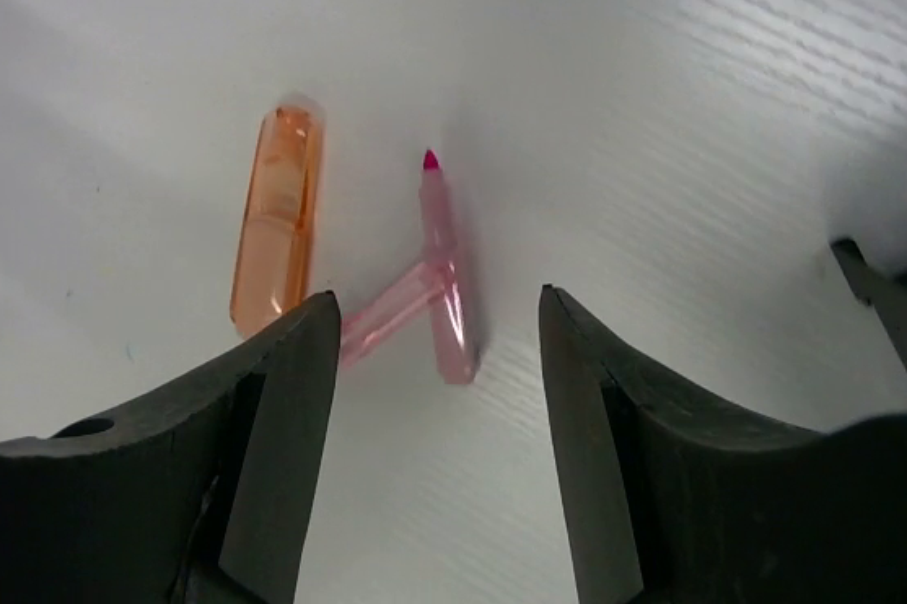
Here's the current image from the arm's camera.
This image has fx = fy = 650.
> Given the gripper's current pointing direction, how far ahead of the fingertips is the pink marker at column 433, row 284, in centimetres? Leave out the unit.
4.8
